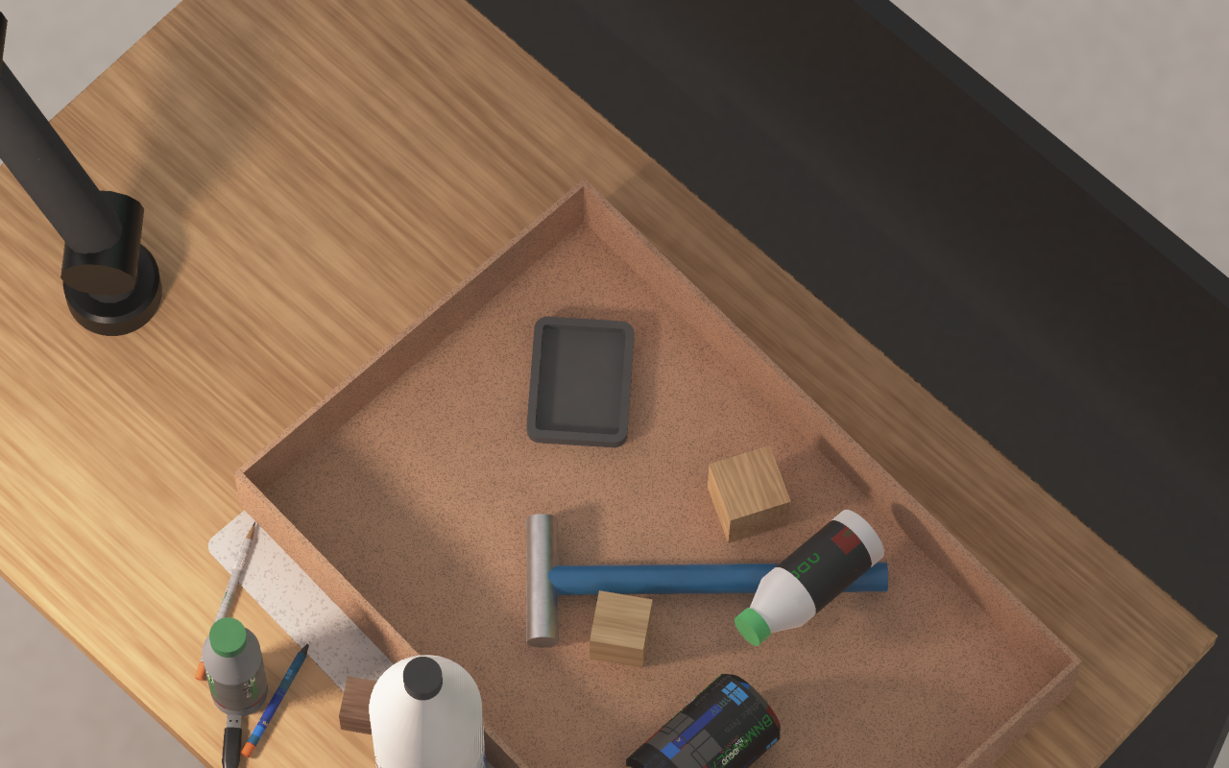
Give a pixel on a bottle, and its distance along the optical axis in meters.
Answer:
[427, 716], 3.415 meters

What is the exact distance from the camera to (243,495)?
3.74 m

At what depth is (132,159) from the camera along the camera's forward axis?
12.807 ft

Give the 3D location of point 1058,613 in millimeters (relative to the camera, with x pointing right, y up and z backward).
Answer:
(375, -194, -3746)

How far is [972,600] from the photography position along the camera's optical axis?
3745 millimetres

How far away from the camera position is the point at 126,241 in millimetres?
3733

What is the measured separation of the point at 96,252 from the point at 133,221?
0.05 meters

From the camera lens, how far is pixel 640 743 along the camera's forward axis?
12.118 feet

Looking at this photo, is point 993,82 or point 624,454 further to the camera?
point 993,82

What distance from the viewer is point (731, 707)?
11.911 feet

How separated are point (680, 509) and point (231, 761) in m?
0.44

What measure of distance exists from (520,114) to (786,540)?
18.25 inches

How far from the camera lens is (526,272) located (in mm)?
3859

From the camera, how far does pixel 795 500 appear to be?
377.9 cm

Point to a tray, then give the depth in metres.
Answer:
(580, 382), 3.816 metres

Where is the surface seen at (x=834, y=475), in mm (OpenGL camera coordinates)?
(188, -78, -3788)

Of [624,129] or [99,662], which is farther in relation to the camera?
[624,129]

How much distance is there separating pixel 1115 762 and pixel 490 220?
962mm
